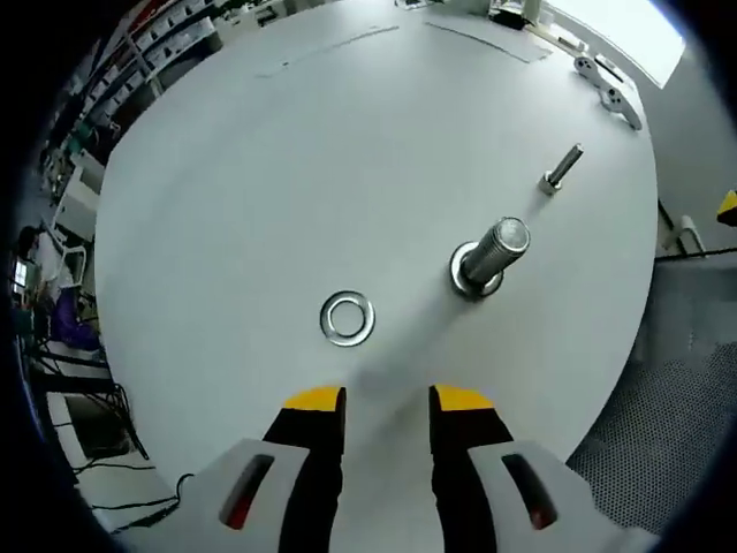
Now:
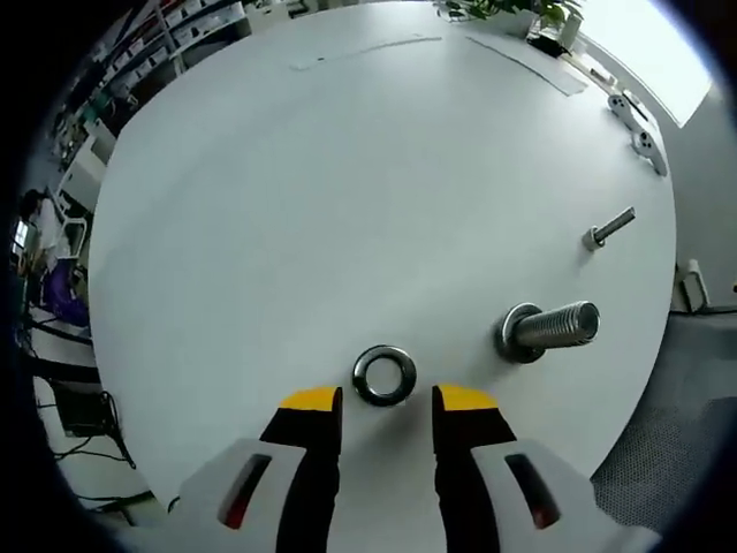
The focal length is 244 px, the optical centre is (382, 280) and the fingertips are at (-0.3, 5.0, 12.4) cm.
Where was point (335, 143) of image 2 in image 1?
[304, 136]
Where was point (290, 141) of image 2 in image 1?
[265, 140]
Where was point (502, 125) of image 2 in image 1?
[459, 97]
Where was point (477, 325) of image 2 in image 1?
[431, 270]
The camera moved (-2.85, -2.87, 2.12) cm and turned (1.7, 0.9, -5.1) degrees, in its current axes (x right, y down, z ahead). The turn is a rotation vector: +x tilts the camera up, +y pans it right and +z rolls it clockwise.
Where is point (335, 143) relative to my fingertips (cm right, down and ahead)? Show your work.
Match in image 1: (304, 136)
Lens distortion: too large to triangulate
Depth ≈ 18.3 cm
Right of the camera ≈ -4.0 cm
Down from the camera ≈ -11.8 cm
From the fingertips = (right, down, depth) - fingertips = (-4.0, -11.8, 18.3) - (-0.3, 5.0, 12.4) = (-3.7, -16.8, 5.9) cm
Between the fingers? no
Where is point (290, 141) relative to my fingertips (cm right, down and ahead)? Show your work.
Match in image 1: (265, 140)
Lens distortion: too large to triangulate
Depth ≈ 18.6 cm
Right of the camera ≈ -8.4 cm
Down from the camera ≈ -12.8 cm
From the fingertips = (right, down, depth) - fingertips = (-8.4, -12.8, 18.6) - (-0.3, 5.0, 12.4) = (-8.1, -17.8, 6.2) cm
Between the fingers? no
